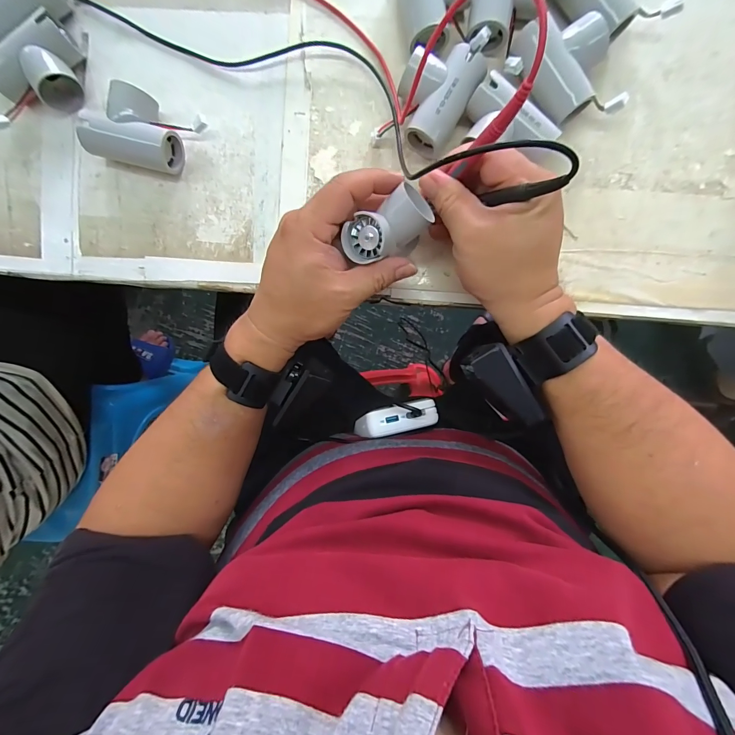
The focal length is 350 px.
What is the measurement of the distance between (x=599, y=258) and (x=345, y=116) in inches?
10.13

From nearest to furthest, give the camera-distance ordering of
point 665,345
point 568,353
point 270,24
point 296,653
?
point 296,653 < point 568,353 < point 270,24 < point 665,345

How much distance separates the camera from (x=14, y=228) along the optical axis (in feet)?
1.077

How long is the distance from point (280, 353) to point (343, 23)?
0.957 feet

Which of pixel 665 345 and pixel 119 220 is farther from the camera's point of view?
pixel 665 345

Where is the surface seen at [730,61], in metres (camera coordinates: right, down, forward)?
(0.305, -0.257, 0.294)

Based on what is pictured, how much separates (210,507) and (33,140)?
370 millimetres

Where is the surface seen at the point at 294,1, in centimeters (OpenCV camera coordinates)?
(-6.3, -31.8, 30.3)

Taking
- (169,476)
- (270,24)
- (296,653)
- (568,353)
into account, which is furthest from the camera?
(270,24)

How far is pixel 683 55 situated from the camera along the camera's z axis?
0.295 m

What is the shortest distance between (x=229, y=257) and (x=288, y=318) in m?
0.119

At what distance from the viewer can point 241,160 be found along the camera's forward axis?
0.316 meters

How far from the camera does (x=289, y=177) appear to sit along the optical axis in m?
0.312

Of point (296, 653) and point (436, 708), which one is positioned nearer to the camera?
point (436, 708)

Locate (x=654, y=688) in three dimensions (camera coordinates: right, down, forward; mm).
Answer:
(112, 125, 136)

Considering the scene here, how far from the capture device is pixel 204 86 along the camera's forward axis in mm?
312

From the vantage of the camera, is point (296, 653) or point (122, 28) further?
point (122, 28)

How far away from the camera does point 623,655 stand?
14.5 cm

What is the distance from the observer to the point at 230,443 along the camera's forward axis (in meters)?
0.290

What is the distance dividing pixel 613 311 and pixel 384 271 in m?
0.218

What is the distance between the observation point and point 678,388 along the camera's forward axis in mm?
1063

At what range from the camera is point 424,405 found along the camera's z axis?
1.103 ft
